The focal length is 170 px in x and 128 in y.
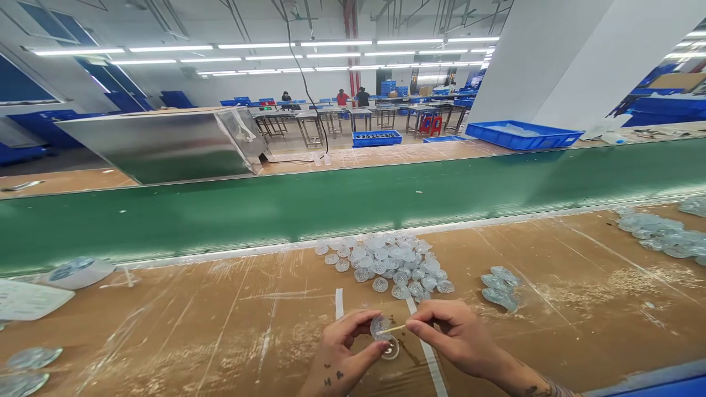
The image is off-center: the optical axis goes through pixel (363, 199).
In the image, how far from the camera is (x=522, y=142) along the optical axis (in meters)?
1.125

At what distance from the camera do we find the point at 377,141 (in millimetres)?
2209

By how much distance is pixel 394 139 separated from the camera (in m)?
2.097

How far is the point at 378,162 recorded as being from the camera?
1033mm

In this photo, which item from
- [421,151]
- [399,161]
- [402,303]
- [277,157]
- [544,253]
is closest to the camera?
[402,303]

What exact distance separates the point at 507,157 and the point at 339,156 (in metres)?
1.034

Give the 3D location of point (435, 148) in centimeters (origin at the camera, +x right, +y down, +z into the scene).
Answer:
(50.8, -47.5, 121.1)

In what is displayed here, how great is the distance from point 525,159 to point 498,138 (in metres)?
0.285

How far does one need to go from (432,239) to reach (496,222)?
0.261 metres

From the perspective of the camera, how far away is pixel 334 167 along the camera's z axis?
3.380 feet

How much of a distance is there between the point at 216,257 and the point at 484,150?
156.3 cm

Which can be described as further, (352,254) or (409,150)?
(409,150)

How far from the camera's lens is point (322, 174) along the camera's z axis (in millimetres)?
1020

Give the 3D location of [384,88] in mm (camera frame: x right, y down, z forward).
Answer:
(823, -5543, 6500)

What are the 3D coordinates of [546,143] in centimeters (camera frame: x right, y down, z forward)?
(121.3, -48.9, 113.5)

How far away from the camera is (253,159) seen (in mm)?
1030

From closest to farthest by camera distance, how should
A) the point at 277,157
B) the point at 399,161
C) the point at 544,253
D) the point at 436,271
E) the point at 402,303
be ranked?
the point at 402,303
the point at 436,271
the point at 544,253
the point at 399,161
the point at 277,157

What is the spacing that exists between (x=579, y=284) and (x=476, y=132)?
4.825ft

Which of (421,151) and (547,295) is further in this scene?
(421,151)

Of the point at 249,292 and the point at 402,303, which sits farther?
the point at 249,292

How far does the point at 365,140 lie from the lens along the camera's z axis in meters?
2.200

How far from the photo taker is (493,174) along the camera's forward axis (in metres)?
1.131

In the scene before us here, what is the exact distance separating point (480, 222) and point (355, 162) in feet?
2.542
